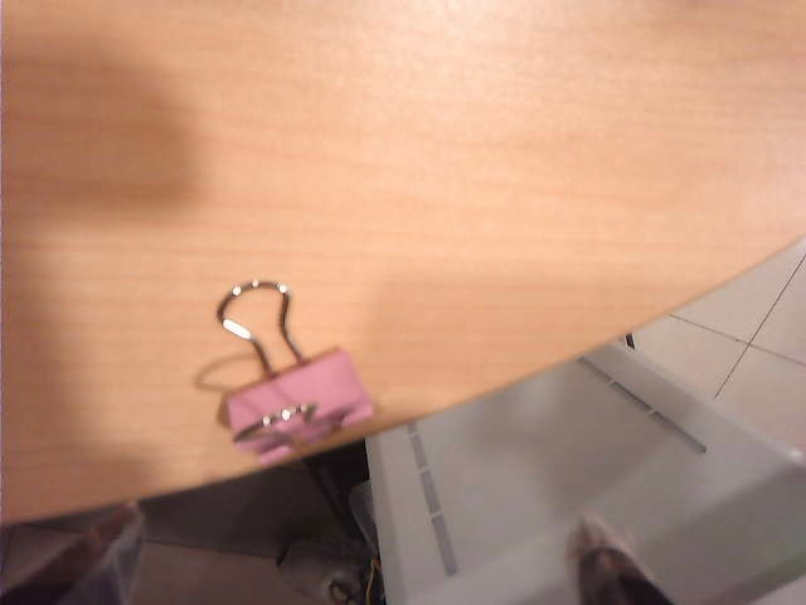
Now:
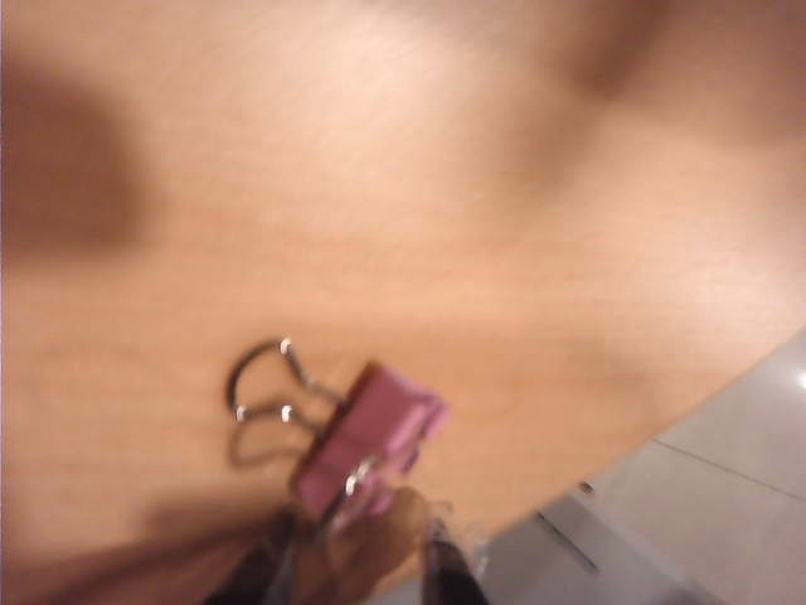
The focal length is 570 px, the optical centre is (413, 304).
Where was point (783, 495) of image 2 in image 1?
out of view
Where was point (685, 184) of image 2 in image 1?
out of view
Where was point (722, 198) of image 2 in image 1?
out of view
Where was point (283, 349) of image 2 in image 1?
moved
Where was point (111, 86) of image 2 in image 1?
out of view
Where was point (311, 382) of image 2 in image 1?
moved
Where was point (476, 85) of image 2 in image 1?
out of view
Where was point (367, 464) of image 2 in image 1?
moved
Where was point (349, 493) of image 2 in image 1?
moved
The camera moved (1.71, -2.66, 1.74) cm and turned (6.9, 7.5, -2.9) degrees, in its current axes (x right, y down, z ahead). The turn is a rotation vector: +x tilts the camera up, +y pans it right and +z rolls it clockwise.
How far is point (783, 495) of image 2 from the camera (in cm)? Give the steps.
Same point in image 1: out of view, so can't triangulate
Depth by eye ≈ 125.2 cm
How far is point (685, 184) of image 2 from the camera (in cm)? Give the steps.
Same point in image 1: out of view, so can't triangulate
Depth by eye ≈ 10.8 cm
